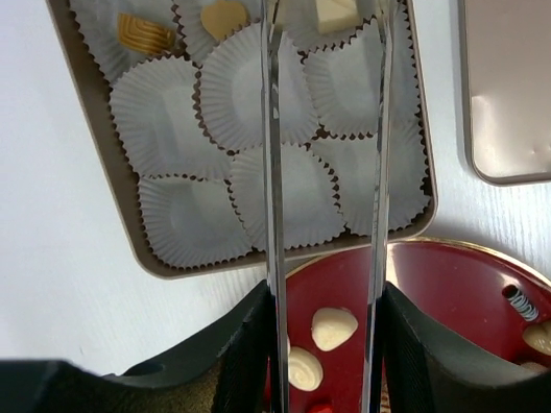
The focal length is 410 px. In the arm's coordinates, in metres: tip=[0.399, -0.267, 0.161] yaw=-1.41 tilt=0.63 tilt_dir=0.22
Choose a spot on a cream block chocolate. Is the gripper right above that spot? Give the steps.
Cream block chocolate: at (336, 6)
Spot straight below the gripper: (335, 224)
Offset right in the image: about 0.000 m
Offset up in the image: about 0.127 m
Image right, in the arm's axes = (cos(yaw), sin(yaw)) = (cos(-1.41), sin(-1.41)) = (0.160, -0.987)
Image up, in the arm's axes = (-sin(yaw), cos(yaw)) = (0.987, 0.160)
Move = offset right * image right + offset up * image up = 0.000 * (0.160, -0.987) + 0.127 * (0.987, 0.160) = (0.125, 0.020) m
Goal = tip + move = (0.399, -0.267) + (0.125, 0.020) = (0.524, -0.247) m
Length of the move = sqrt(0.125^2 + 0.020^2) = 0.127 m
Lined up (within 0.02 m)? 0.127 >= 0.02, so no
